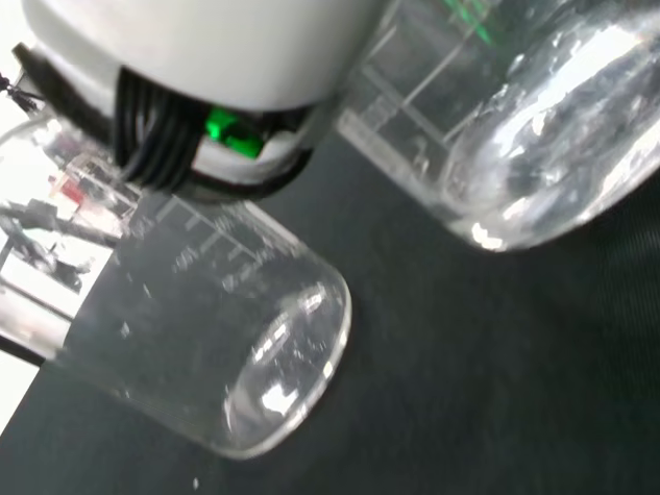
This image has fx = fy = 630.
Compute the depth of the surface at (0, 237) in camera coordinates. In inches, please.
5.5in from the camera.

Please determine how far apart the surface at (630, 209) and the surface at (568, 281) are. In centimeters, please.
It comes to 1.8cm.

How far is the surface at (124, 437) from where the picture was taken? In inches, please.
Around 10.4in.

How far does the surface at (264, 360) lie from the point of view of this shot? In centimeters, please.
Close to 16.7cm.

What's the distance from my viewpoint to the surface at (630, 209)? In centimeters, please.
I'd estimate 12.3cm.

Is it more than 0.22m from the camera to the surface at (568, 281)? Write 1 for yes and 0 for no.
0

